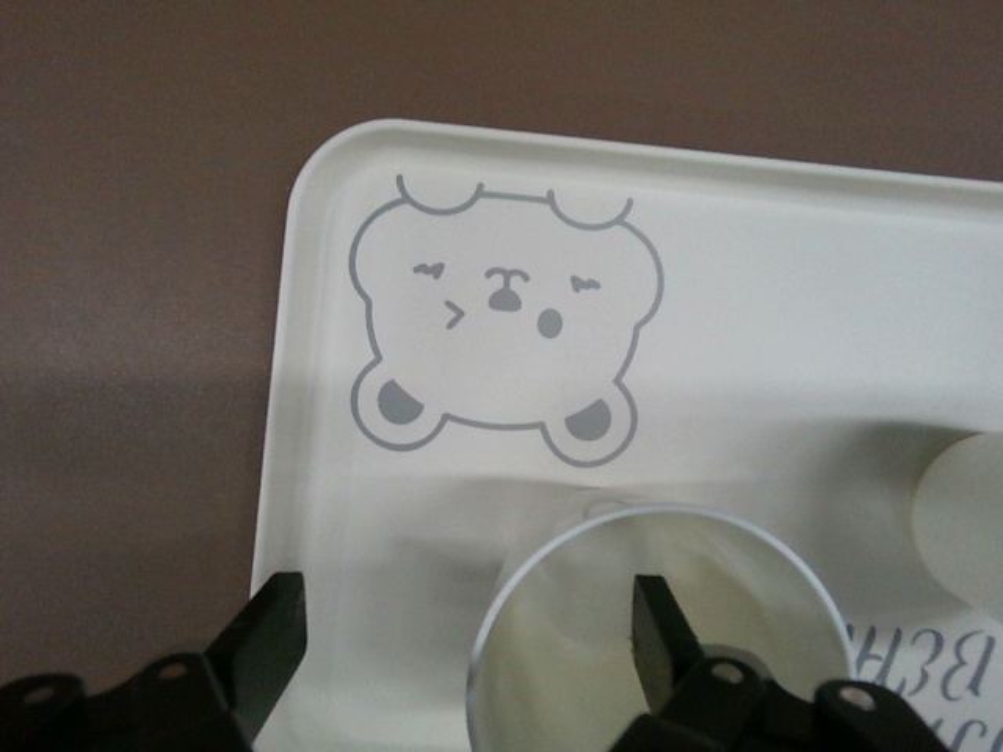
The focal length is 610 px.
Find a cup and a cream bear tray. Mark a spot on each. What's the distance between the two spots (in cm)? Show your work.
Cup: at (552, 682), depth ≈ 18.3 cm
Cream bear tray: at (527, 320), depth ≈ 20.1 cm
Difference across the image ≈ 11.2 cm
Depth difference = 20.1 - 18.3 = 1.8 cm
Distance = √(difference across the image² + depth difference²) = √(11.2² + 1.8²) = 11.3 cm
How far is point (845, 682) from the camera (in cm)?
10.1
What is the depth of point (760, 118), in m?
0.206
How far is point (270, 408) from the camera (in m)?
0.189
